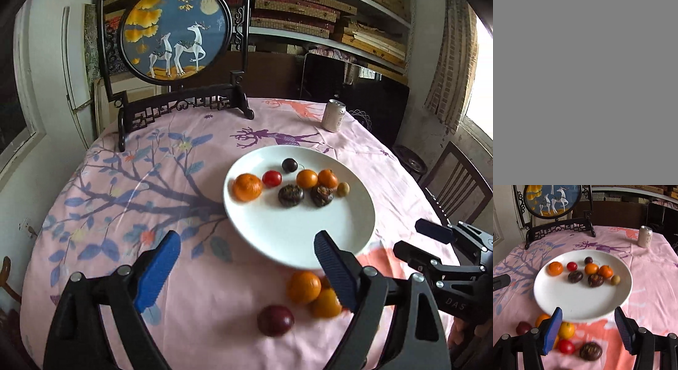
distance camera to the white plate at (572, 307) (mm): 245
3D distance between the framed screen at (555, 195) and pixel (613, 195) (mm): 916
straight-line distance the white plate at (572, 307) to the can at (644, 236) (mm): 404
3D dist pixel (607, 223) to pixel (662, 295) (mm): 1091
